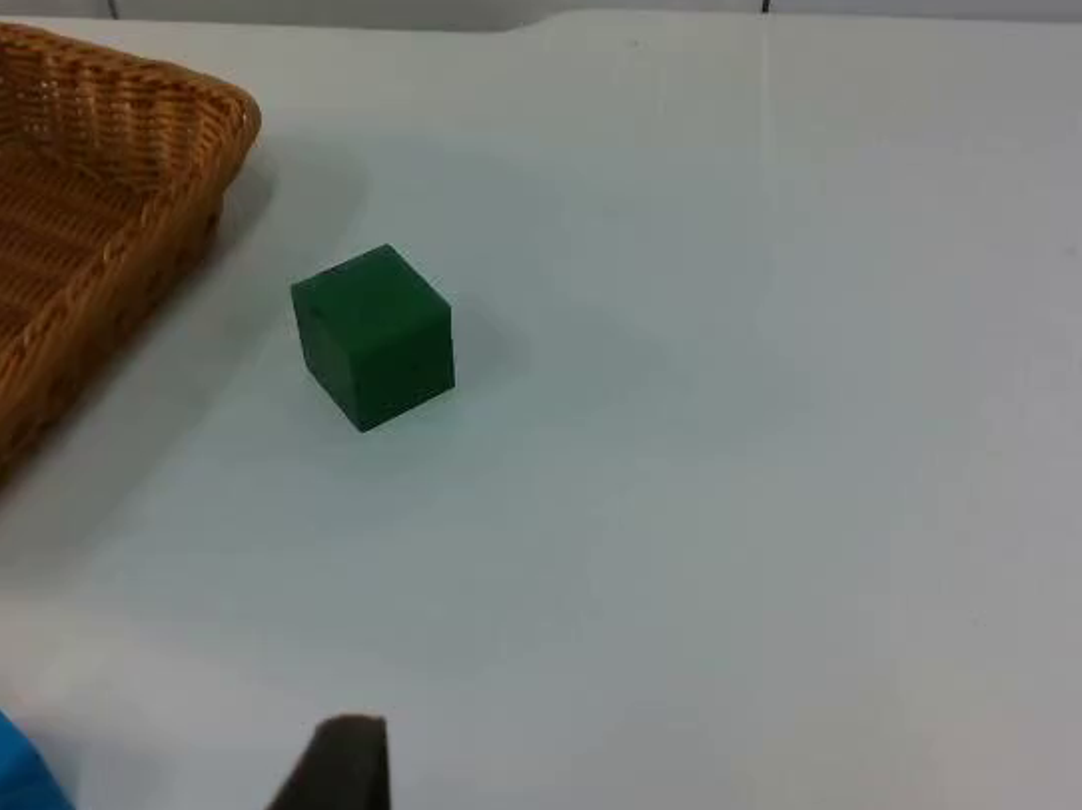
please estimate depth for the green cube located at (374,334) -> About 48.6 cm.
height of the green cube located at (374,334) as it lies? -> It's 4.9 cm tall.
